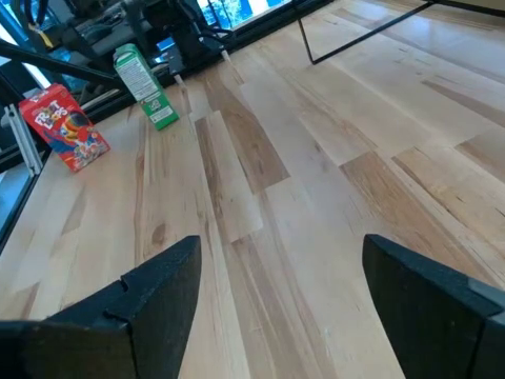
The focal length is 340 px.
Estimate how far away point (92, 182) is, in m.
0.528
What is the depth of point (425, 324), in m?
0.073
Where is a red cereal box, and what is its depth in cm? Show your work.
Pixel: (52, 111)
Endpoints: (38, 94), (88, 161)
Span in the image = sqrt((88 - 38)^2 + (161 - 94)^2) = 84 px
Physical span ≈ 12.6 cm
Depth = focal length * physical span / span in the image = 340 * 12.6 / 84 = 51.0 cm
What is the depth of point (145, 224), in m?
0.392
